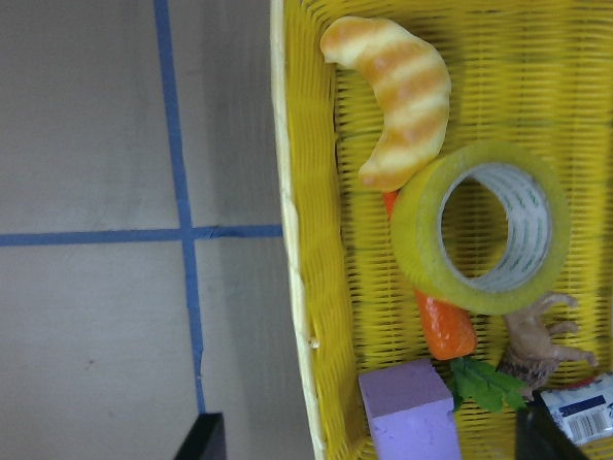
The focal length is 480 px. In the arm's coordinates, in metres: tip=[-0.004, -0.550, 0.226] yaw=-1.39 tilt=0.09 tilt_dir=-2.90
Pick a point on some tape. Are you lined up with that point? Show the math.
Tape: at (516, 175)
Spot straight below the gripper: (347, 269)
Error right in the picture ~ 0.110 m
Error up in the picture ~ 0.071 m
Picture right, in the arm's axes = (cos(yaw), sin(yaw)) = (cos(-1.39), sin(-1.39)) = (0.180, -0.984)
Picture up, in the arm's axes = (-sin(yaw), cos(yaw)) = (0.984, 0.180)
Move = error right * picture right + error up * picture up = 0.110 * (0.180, -0.984) + 0.071 * (0.984, 0.180) = (0.090, -0.095) m
Target = tip + move = (-0.004, -0.550) + (0.090, -0.095) = (0.086, -0.645) m
Distance to move = sqrt(0.090**2 + (-0.095)**2) = 0.131 m
Lined up (within 0.02 m)? 0.131 >= 0.02, so no
